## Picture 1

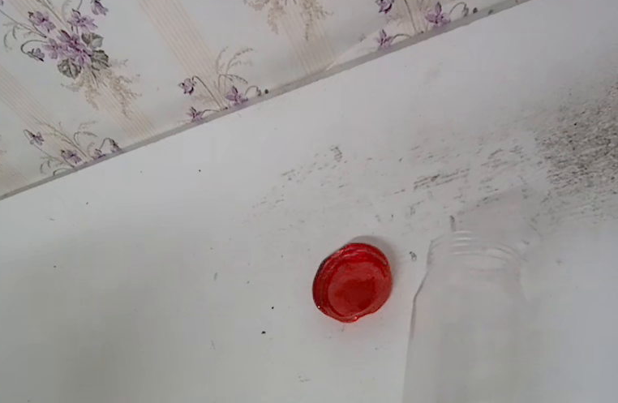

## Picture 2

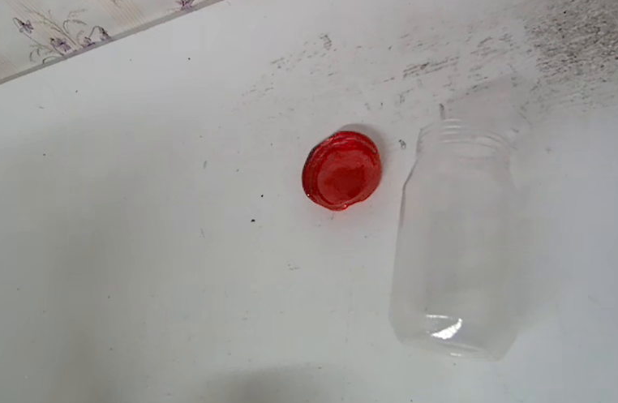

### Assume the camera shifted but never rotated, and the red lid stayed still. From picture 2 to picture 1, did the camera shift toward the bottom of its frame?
no

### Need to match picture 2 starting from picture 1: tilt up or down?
down

